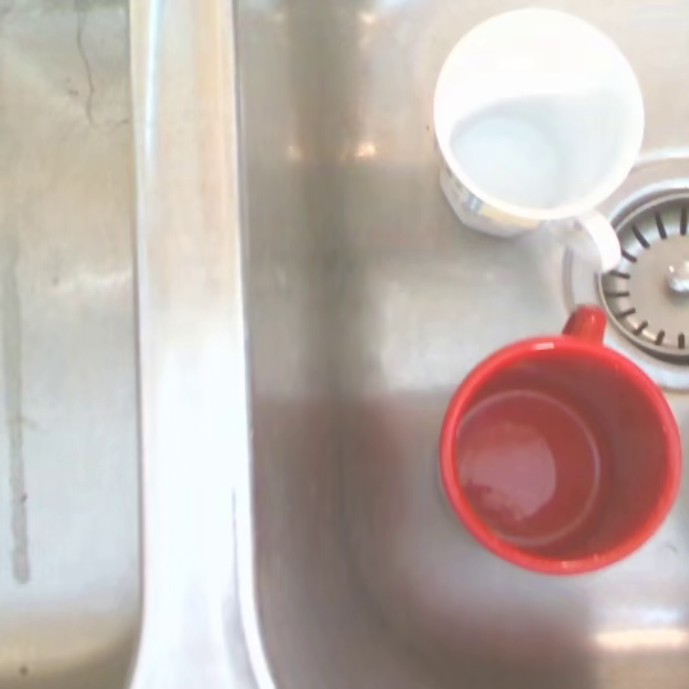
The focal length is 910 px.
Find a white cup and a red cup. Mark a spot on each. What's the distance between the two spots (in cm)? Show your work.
White cup: at (536, 99), depth ≈ 42.9 cm
Red cup: at (560, 437), depth ≈ 44.8 cm
Difference across the image ≈ 16.1 cm
Depth difference = 44.8 − 42.9 = 1.9 cm
Total distance = √(difference across the image² + depth difference²) = √(16.1² + 1.9²) = 16.2 cm
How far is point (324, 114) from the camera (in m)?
0.46
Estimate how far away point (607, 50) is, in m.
0.38
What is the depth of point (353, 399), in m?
0.45
